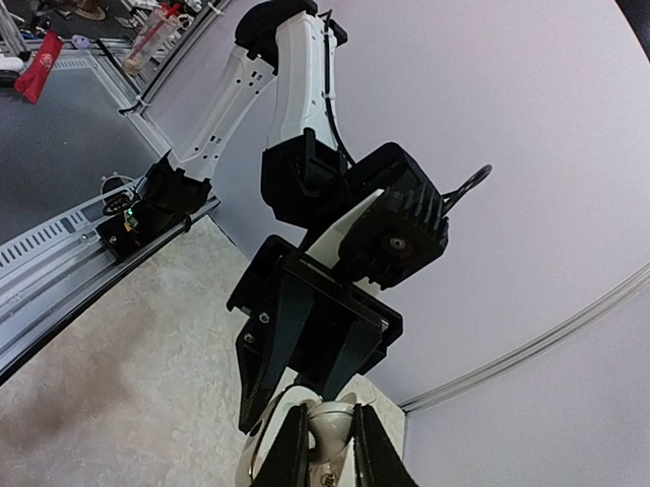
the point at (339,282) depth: 20.2 cm
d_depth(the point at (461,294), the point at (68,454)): 45.5 cm
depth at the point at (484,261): 67.0 cm
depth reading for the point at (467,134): 57.6 cm
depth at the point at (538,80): 50.2 cm
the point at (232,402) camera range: 48.0 cm
